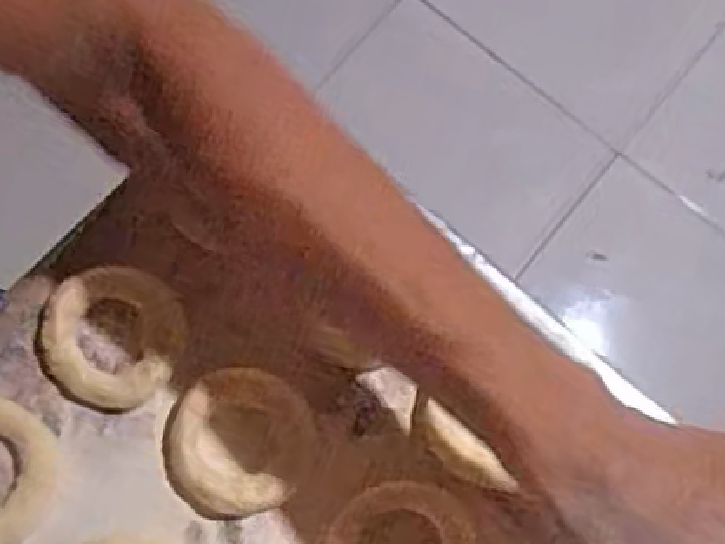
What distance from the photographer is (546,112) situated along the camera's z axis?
59.37 inches

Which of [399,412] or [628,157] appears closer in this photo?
[399,412]

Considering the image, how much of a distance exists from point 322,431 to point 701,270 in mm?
1219

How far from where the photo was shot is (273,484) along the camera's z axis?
1.358 feet

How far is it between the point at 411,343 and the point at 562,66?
1267mm

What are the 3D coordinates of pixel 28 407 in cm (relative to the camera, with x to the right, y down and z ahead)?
(-14.7, 6.0, 42.8)

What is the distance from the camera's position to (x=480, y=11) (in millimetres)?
1525

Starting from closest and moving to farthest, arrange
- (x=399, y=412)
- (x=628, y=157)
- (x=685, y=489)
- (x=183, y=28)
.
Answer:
(x=685, y=489) → (x=183, y=28) → (x=399, y=412) → (x=628, y=157)

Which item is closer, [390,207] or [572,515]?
[572,515]

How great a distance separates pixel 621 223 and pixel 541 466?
4.135ft

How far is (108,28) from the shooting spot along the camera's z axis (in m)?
0.33

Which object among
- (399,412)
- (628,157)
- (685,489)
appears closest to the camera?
(685,489)

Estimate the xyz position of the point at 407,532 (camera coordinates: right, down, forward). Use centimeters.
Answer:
(1.9, 11.1, 41.6)

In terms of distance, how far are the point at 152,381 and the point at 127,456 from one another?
1.44 inches

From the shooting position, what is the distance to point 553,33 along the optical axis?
1.54 m

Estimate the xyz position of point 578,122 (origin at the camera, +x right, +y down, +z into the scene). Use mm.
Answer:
(329, -228, 1502)

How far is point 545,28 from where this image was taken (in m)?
1.54

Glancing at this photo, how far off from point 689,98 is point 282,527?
1.27 meters

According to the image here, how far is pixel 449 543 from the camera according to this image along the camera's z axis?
16.30 inches

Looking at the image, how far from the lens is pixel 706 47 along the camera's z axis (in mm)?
1520

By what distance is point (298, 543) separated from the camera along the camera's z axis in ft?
1.37

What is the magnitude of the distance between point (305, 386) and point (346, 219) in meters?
0.11

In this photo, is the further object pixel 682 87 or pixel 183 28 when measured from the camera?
pixel 682 87
